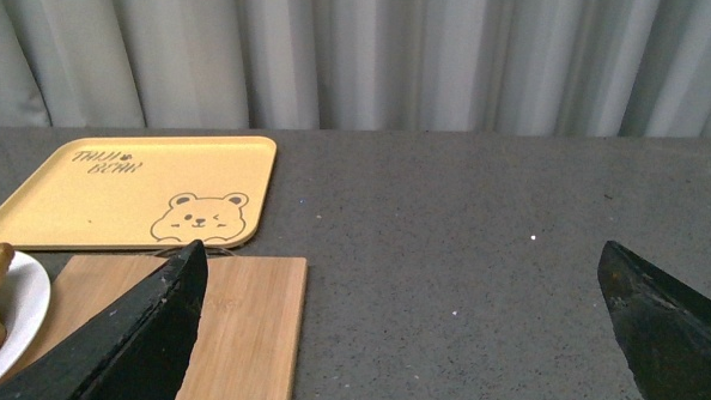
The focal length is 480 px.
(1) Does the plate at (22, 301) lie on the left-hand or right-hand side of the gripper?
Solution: left
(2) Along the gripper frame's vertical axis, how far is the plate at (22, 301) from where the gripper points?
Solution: down: 24.9 cm
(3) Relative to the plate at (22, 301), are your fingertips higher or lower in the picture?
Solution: higher
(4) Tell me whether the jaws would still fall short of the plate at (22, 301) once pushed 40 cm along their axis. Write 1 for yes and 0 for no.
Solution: 0
